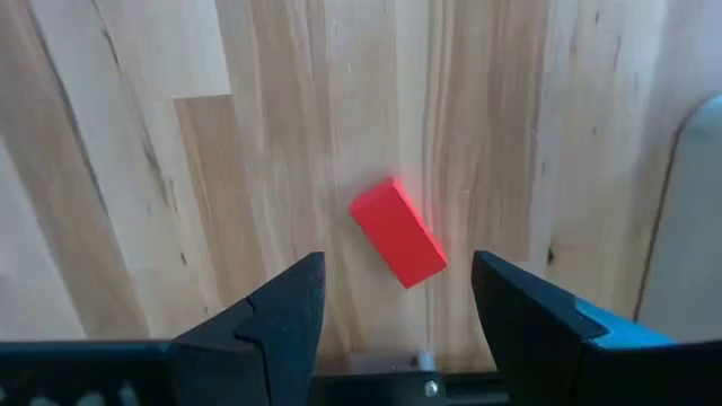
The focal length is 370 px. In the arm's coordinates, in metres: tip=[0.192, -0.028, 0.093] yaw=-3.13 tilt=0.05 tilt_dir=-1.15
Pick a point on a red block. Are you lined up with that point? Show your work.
Red block: at (385, 214)
Spot straight below the gripper: (390, 178)
Gap right in the image ≈ -0.003 m
Gap up in the image ≈ -0.019 m
Image right, in the arm's axes = (cos(yaw), sin(yaw)) = (cos(-3.13), sin(-3.13)) = (-1.000, -0.012)
Image up, in the arm's axes = (-sin(yaw), cos(yaw)) = (0.012, -1.000)
Move = gap right · image right + gap up · image up = -0.003 · (-1.000, -0.012) + (-0.019) · (0.012, -1.000) = (0.003, 0.019) m
Goal = tip + move = (0.192, -0.028) + (0.003, 0.019) = (0.195, -0.009) m
Distance to move = √(0.003² + 0.019²) = 0.019 m
Lined up (within 0.02 m)? 0.019 < 0.02, so yes
